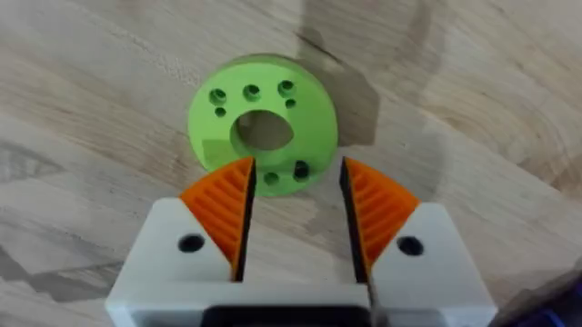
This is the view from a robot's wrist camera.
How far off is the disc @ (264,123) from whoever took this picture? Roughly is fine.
It's roughly 21 cm from the lens.
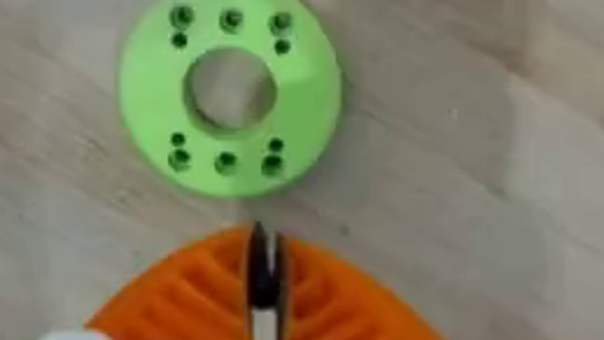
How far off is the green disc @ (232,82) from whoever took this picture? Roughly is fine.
It's roughly 36 cm from the lens.
